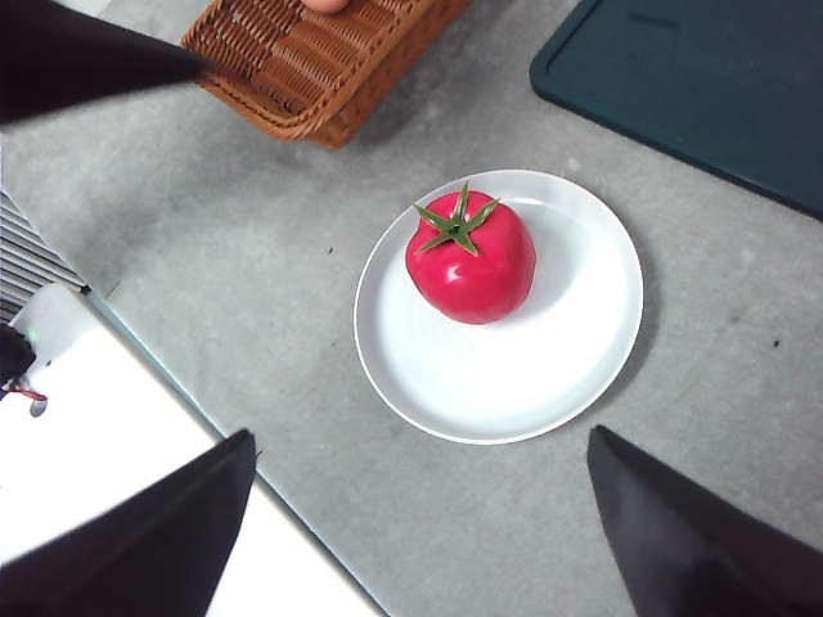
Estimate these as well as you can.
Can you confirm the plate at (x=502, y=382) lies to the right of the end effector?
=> yes
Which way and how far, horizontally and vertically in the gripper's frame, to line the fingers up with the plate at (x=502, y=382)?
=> 50 mm to the right / 103 mm down
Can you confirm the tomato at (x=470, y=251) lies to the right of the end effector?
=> yes
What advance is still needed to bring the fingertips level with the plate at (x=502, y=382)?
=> about 215 mm
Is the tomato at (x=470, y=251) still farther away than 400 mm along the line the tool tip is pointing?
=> no
